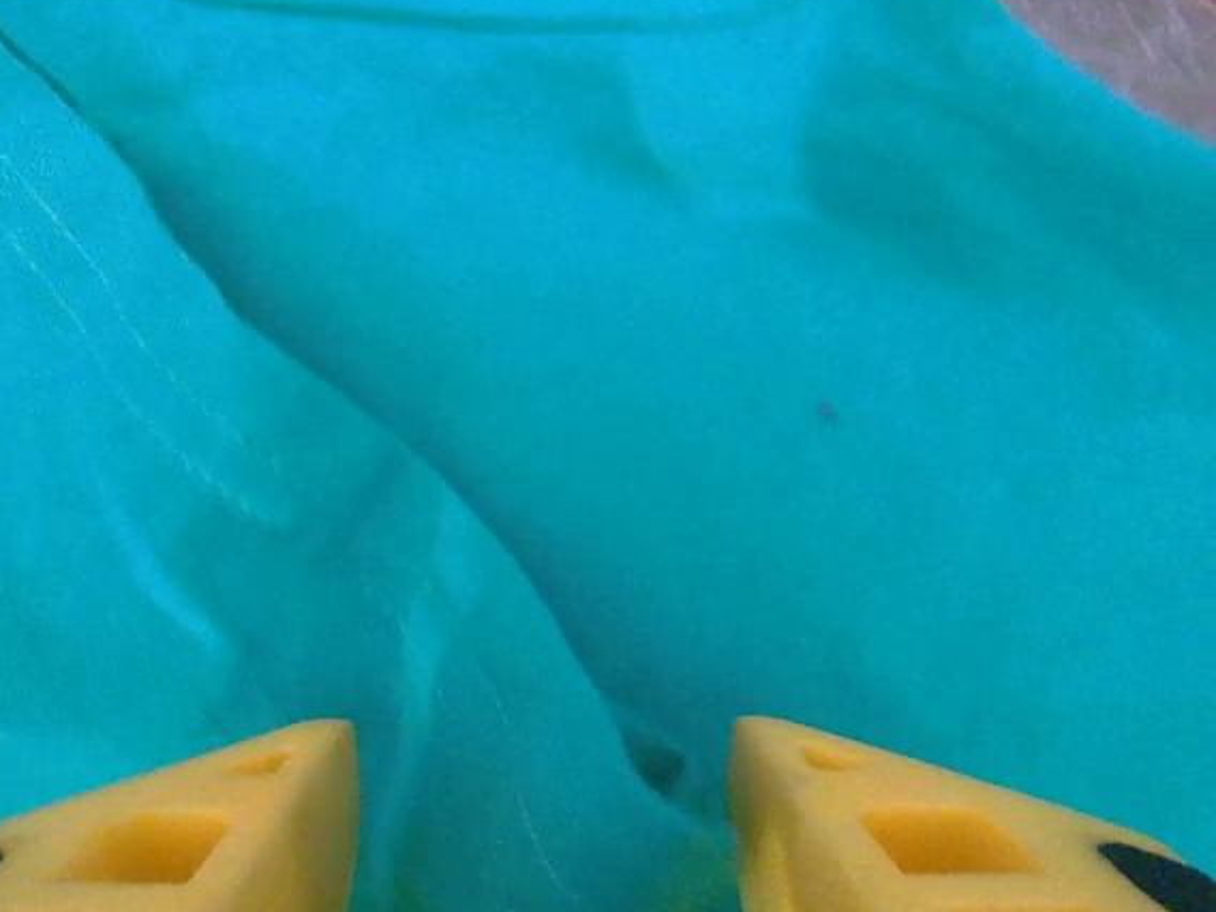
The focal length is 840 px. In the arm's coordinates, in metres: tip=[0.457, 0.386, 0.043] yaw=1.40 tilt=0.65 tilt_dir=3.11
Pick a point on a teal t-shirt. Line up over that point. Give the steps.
Teal t-shirt: pixel (769, 362)
Going straight down, the gripper lands at: (548, 747)
Offset right in the image: about 0.029 m
Offset up in the image: about 0.049 m
Image right, in the arm's axes = (cos(yaw), sin(yaw)) = (cos(1.40), sin(1.40)) = (0.170, 0.985)
Image up, in the arm's axes = (-sin(yaw), cos(yaw)) = (-0.985, 0.170)
Move = offset right * image right + offset up * image up = 0.029 * (0.170, 0.985) + 0.049 * (-0.985, 0.170) = (-0.043, 0.037) m
Goal = tip + move = (0.457, 0.386) + (-0.043, 0.037) = (0.414, 0.423) m
Distance to move = sqrt((-0.043)^2 + 0.037^2) = 0.057 m
Lined up to begin with (within 0.02 m)? 0.057 >= 0.02, so no
